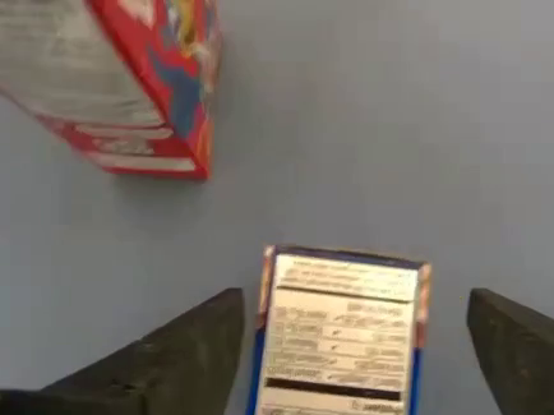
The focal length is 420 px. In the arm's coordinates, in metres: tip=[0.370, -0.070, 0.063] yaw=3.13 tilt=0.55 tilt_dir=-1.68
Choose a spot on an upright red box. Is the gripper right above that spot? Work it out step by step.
Upright red box: pixel (127, 77)
Where the gripper would land: (335, 311)
Gap right in the picture ≈ -0.057 m
Gap up in the picture ≈ 0.052 m
Picture right, in the arm's axes = (cos(yaw), sin(yaw)) = (cos(3.13), sin(3.13)) = (-1.000, 0.012)
Picture up, in the arm's axes = (-sin(yaw), cos(yaw)) = (-0.012, -1.000)
Move = gap right × picture right + gap up × picture up = -0.057 × (-1.000, 0.012) + 0.052 × (-0.012, -1.000) = (0.056, -0.053) m
New position = tip + move = (0.370, -0.070) + (0.056, -0.053) = (0.426, -0.123) m
Length of the move = √(0.056² + (-0.053)²) = 0.077 m
Lined up (within 0.02 m)? 0.077 ≥ 0.02, so no
